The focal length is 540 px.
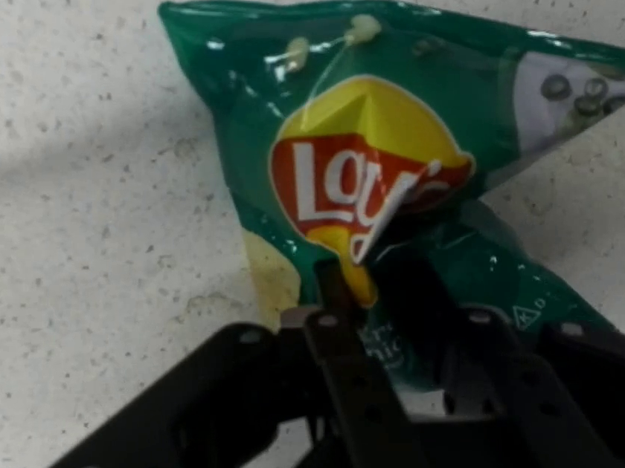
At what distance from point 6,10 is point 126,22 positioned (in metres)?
0.033

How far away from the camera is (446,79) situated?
5.25 inches

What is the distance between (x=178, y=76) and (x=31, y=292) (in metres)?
0.090

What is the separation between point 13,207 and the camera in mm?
169

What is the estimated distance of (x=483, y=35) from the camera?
0.445 feet

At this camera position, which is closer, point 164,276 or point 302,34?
point 302,34

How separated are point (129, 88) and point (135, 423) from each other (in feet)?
0.375

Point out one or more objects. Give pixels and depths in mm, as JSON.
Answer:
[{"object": "packet", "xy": [343, 169], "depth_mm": 139}]

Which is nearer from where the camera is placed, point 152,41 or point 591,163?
point 152,41

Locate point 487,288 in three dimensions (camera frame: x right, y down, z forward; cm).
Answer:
(4.8, 1.5, 15.2)

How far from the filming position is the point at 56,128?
165mm

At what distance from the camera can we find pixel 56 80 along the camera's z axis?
0.160 m

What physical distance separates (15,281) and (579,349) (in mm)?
169

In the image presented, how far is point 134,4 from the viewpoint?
0.524 ft

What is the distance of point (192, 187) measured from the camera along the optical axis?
0.187 meters

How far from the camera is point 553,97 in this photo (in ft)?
0.445

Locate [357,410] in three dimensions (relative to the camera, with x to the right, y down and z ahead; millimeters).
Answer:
(7, 29, 88)

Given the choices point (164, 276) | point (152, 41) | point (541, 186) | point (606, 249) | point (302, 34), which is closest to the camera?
point (302, 34)
